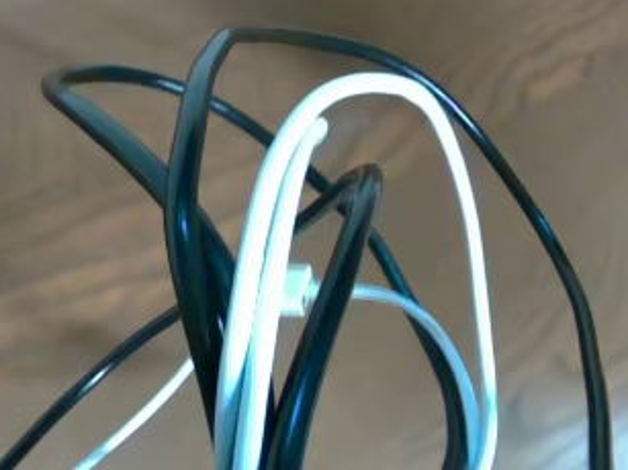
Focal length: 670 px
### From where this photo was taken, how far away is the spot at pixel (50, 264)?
0.330 m.

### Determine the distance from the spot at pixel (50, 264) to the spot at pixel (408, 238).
It's about 0.250 m.

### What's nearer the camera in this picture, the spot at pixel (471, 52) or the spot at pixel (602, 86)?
Pretty sure it's the spot at pixel (471, 52).

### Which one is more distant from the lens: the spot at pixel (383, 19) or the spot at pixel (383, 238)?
The spot at pixel (383, 19) lies farther out.

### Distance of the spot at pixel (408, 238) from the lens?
0.479 m, roughly.

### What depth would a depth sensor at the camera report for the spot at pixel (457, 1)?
Estimated at 0.600 m.

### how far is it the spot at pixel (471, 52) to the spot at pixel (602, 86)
About 0.179 m.

